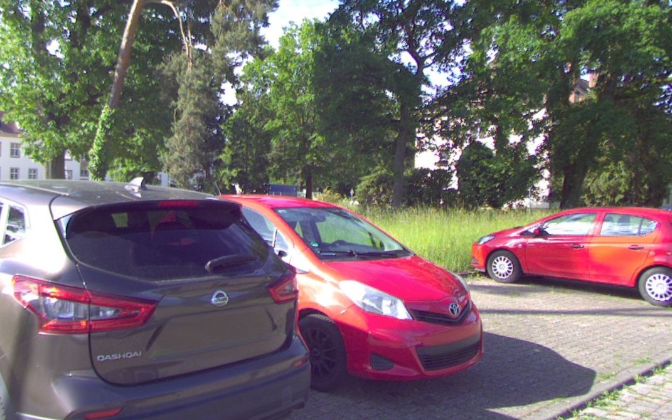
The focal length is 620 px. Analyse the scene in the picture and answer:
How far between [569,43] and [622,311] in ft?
111

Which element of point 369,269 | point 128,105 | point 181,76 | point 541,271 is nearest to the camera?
point 369,269

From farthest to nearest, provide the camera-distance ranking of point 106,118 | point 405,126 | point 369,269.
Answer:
point 405,126 > point 106,118 > point 369,269

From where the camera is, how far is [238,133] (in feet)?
184

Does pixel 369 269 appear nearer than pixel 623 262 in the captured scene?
Yes

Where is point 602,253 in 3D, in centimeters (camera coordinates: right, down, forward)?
(431, 69, 1122)

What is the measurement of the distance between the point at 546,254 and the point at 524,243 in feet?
1.43

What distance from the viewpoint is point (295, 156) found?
58.0m

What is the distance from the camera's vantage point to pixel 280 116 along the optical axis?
57.2 m

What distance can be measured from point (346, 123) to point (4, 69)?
729 inches

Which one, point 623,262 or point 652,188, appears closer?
point 623,262

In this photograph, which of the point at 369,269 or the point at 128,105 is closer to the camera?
the point at 369,269

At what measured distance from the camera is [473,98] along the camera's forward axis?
34693 millimetres

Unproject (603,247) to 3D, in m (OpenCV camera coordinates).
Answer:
(4.30, 0.58, 11.21)

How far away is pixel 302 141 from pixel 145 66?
30979 mm

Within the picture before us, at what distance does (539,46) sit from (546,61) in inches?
93.1

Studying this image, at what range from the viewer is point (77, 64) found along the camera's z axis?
27.6 m

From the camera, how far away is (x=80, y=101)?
98.4 ft

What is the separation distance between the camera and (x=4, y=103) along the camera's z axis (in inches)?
1125

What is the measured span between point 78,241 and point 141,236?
410 millimetres

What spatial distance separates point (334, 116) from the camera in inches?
1373

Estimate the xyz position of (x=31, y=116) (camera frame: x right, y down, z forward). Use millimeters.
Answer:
(-14325, -4234, 27368)

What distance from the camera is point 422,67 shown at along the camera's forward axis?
3639 cm
